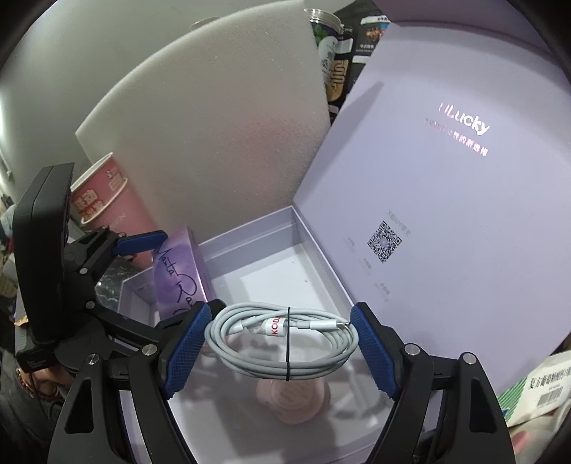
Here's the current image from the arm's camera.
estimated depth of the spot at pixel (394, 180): 117 millimetres
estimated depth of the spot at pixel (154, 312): 241 millimetres
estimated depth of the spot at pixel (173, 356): 69 millimetres
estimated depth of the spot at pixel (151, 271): 219 millimetres
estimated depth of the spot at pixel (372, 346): 82 millimetres
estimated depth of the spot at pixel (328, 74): 210 millimetres
